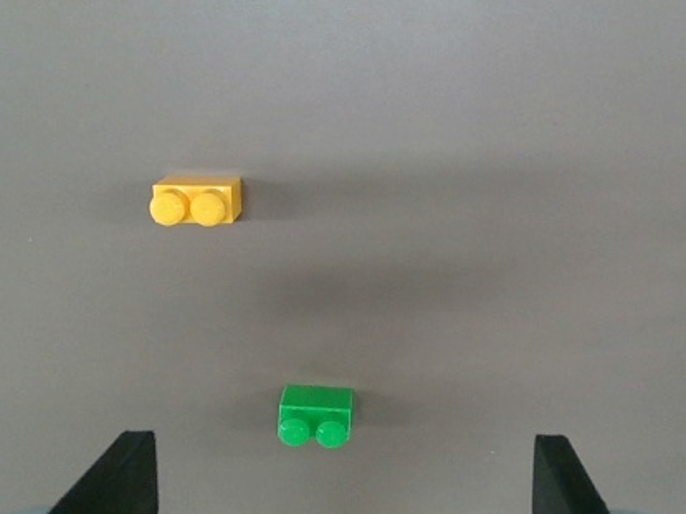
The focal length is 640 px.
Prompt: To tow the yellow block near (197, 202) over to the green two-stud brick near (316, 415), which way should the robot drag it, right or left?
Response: Right.

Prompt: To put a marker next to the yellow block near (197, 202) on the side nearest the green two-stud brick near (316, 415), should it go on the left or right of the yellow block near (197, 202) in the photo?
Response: Right.

